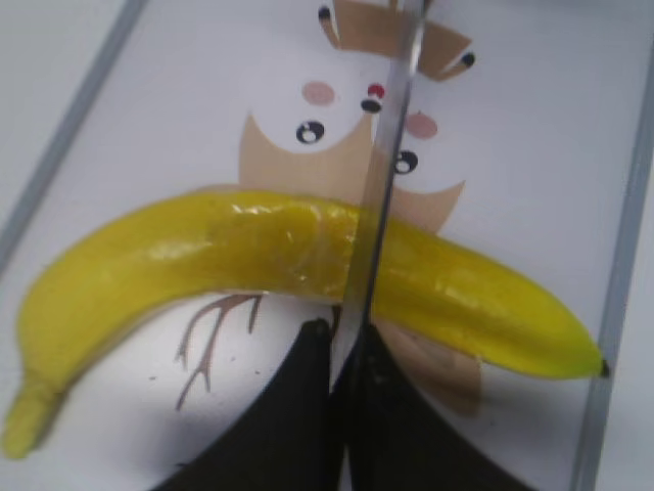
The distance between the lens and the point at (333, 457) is 7 centimeters.
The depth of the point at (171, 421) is 17 centimeters.
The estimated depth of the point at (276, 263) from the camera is 15 centimeters.
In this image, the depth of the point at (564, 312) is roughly 15 centimeters.
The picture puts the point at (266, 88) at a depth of 19 centimeters.
